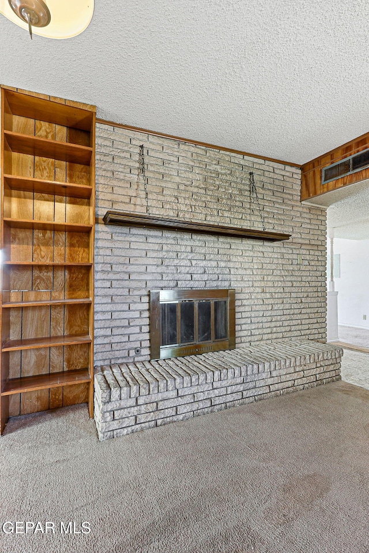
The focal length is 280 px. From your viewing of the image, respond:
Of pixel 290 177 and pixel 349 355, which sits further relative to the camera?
pixel 349 355

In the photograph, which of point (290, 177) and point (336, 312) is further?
point (336, 312)

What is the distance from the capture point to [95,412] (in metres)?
2.27

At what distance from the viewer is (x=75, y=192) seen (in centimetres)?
250

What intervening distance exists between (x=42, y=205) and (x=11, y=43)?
1108 mm

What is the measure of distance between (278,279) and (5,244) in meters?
2.98

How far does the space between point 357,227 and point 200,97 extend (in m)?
5.00

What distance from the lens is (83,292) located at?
2633 millimetres

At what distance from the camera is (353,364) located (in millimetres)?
3951

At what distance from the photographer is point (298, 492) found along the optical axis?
5.08 feet

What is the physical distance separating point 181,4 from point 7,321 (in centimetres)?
242

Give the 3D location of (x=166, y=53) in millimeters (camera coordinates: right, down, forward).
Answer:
(-121, -1490, 1897)

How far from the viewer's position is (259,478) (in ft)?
5.45

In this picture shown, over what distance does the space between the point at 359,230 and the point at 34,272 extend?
6453 millimetres

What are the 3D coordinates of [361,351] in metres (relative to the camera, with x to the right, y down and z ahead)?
(2.98, 1.25, 4.77)

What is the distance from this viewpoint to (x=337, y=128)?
2.82m

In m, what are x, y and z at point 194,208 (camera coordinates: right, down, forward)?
(0.10, -0.74, 3.09)

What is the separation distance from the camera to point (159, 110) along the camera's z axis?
8.35 feet

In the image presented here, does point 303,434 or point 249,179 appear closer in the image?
point 303,434

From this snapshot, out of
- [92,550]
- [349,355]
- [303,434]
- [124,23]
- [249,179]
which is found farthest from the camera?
[349,355]

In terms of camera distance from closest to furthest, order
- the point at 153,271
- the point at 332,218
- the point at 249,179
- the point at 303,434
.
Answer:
1. the point at 303,434
2. the point at 153,271
3. the point at 249,179
4. the point at 332,218

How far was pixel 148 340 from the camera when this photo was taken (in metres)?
2.80

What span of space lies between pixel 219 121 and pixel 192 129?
0.96 ft
